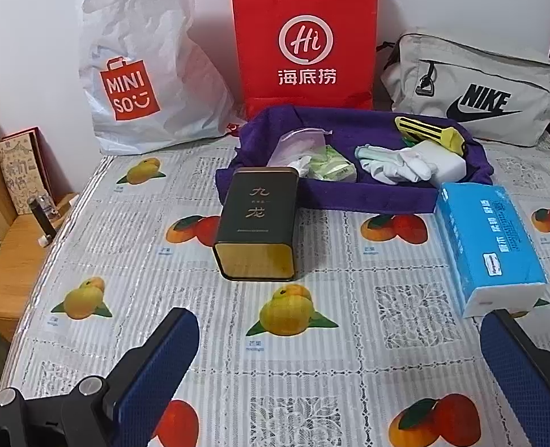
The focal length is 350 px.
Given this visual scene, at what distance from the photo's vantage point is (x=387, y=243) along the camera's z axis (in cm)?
39.2

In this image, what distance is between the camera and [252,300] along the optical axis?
0.355 meters

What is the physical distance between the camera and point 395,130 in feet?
1.799

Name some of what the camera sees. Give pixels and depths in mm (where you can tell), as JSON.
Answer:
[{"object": "green packet", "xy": [332, 163], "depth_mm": 457}, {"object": "blue tissue pack", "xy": [491, 252], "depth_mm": 291}, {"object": "fruit-print table", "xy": [312, 364], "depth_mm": 296}, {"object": "grey Nike pouch", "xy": [476, 89], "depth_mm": 488}, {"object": "white Miniso bag", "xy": [142, 58], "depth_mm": 433}, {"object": "clear pouch", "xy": [295, 146]}]

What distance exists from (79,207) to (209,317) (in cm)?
31.0

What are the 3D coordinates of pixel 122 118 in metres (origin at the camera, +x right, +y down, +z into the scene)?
(-0.254, -0.164, 0.509)

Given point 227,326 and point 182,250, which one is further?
point 182,250

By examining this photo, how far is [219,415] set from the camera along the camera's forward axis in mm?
269

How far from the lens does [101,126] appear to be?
536mm

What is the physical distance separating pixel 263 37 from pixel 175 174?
0.831 ft

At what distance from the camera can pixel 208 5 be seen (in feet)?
1.823

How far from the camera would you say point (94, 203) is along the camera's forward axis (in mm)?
494

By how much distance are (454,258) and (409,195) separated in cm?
10.4

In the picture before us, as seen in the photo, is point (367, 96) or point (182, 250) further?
point (367, 96)

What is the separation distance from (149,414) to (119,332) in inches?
11.71

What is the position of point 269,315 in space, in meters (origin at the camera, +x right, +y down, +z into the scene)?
(-0.007, 0.092, 0.339)

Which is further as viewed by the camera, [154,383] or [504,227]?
[504,227]

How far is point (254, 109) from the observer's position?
1.949 ft
